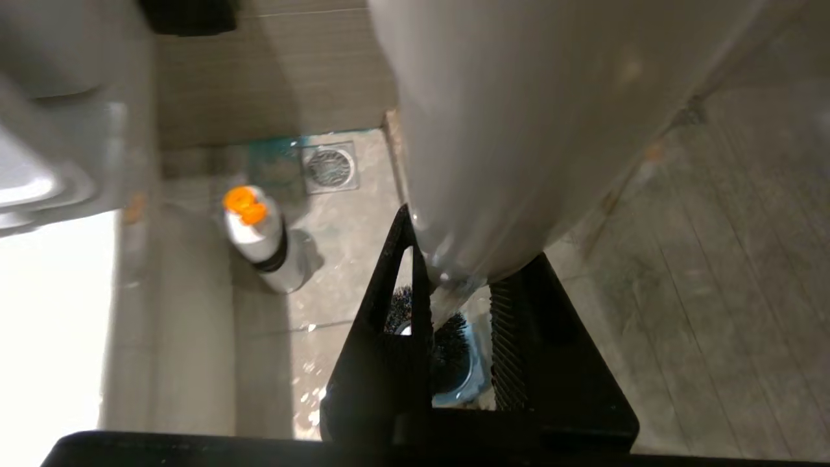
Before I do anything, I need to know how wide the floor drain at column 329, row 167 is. Approximately 10 centimetres
